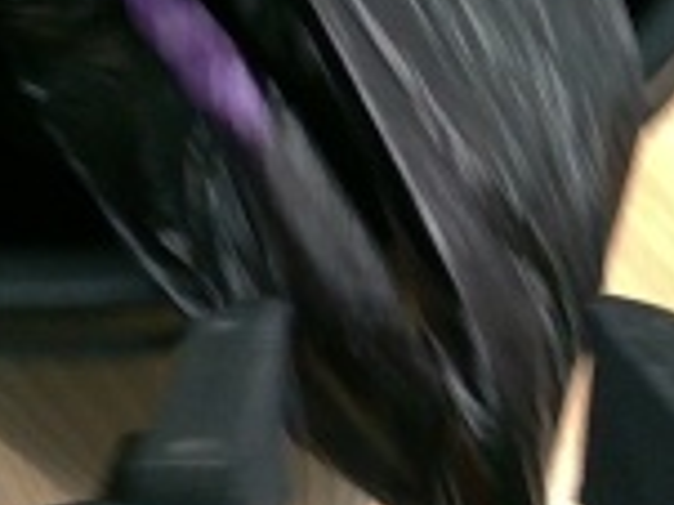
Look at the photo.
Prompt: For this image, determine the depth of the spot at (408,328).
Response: 11.1 cm

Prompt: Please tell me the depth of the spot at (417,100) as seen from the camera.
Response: 11.0 cm

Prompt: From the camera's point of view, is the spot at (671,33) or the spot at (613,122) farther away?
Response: the spot at (671,33)

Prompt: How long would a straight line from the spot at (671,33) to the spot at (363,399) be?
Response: 9.0 cm

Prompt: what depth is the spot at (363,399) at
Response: 11.7 cm

